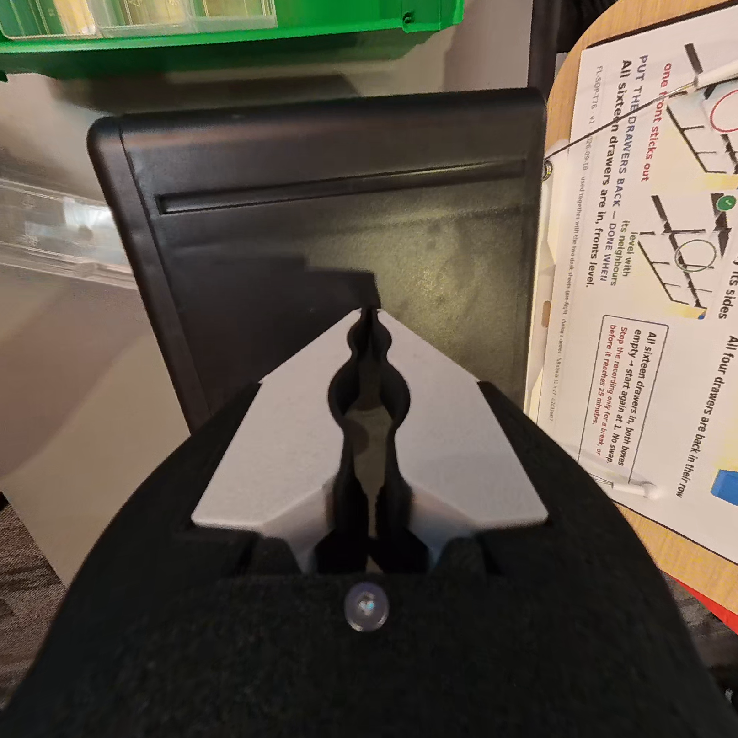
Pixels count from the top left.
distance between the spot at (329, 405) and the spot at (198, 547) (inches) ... 1.5
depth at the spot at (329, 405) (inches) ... 3.5
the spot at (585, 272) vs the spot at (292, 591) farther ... spot at (585, 272)
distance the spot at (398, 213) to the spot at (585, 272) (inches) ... 6.1
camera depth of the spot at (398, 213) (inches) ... 5.4
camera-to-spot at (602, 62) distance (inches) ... 7.2
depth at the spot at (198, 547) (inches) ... 2.4
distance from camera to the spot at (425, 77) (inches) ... 11.5
